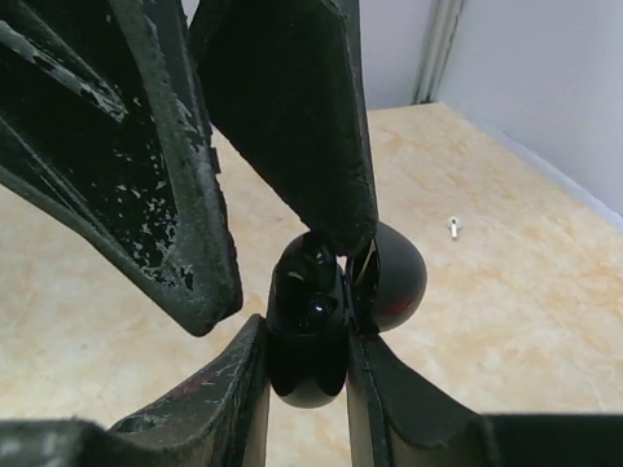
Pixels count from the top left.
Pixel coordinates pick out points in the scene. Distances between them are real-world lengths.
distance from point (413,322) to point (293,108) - 0.363 meters
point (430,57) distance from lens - 0.850 meters
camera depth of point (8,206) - 0.531 meters
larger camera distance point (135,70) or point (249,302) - point (249,302)
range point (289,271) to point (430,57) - 0.809 meters
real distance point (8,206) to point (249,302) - 0.282 meters
